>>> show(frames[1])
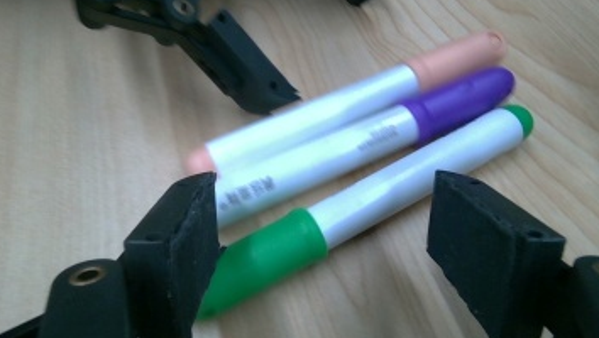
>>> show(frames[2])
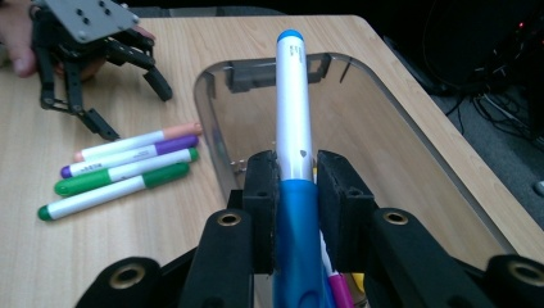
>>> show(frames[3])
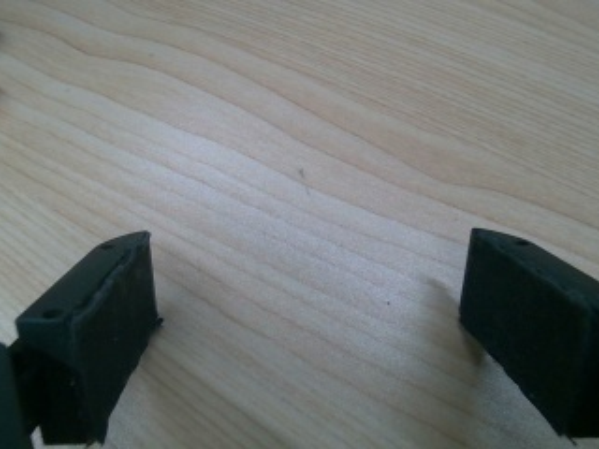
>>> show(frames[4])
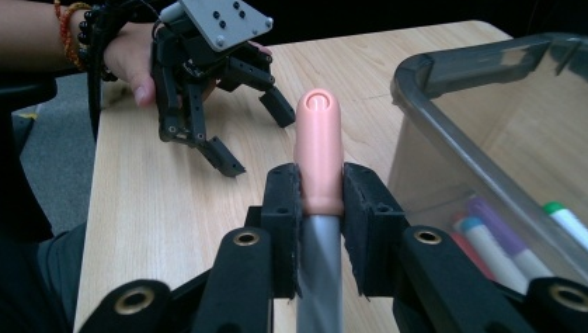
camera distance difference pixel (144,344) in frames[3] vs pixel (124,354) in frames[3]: 2.2cm
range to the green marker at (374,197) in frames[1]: 11.3cm
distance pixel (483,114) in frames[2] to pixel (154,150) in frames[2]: 185.9cm
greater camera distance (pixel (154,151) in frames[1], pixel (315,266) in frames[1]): pixel (154,151) in frames[1]
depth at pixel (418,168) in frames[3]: 12.6cm
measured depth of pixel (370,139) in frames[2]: 27.1cm
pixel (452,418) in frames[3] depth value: 9.2cm
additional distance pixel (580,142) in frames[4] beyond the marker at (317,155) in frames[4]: 11.6cm
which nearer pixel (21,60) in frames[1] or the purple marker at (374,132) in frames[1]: the purple marker at (374,132) in frames[1]
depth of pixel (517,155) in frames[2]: 144.2cm
